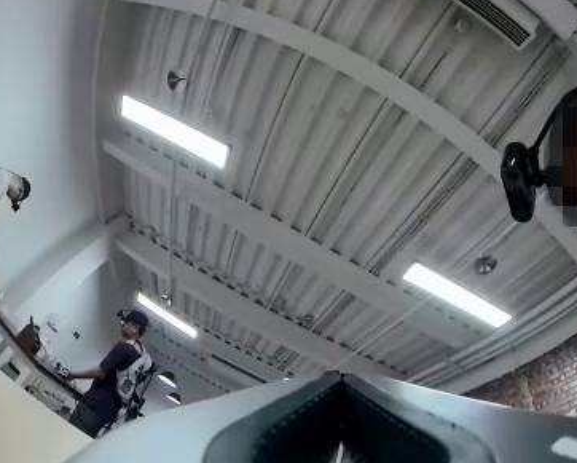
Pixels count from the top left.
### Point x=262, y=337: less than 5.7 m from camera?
yes

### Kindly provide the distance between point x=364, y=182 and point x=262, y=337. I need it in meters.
3.32

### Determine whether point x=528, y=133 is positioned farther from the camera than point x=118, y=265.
no

